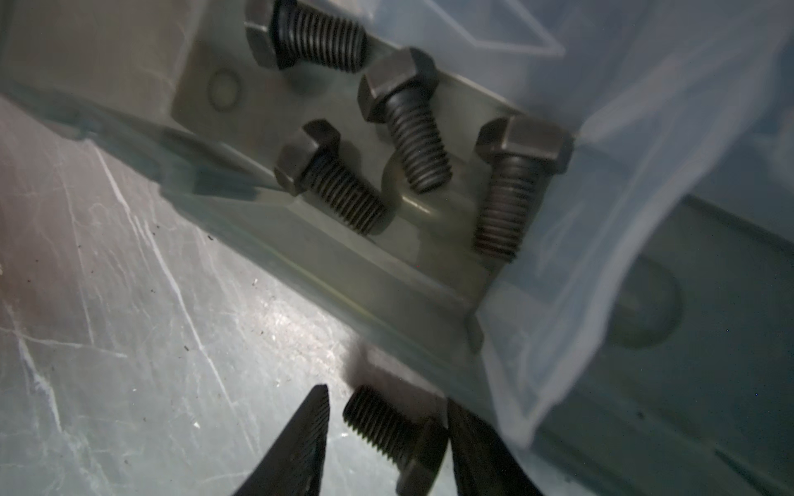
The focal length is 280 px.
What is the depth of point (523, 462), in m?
0.095
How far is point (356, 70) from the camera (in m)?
0.092
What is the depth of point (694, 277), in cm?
8.0
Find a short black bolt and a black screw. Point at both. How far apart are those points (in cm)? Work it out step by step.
Short black bolt: at (290, 33), depth ≈ 8.4 cm
Black screw: at (412, 443), depth ≈ 8.7 cm
Gap across the image ≈ 12.4 cm
Depth gap = 8.7 - 8.4 = 0.3 cm
Total distance = √(gap across the image² + depth gap²) = √(12.4² + 0.3²) = 12.4 cm
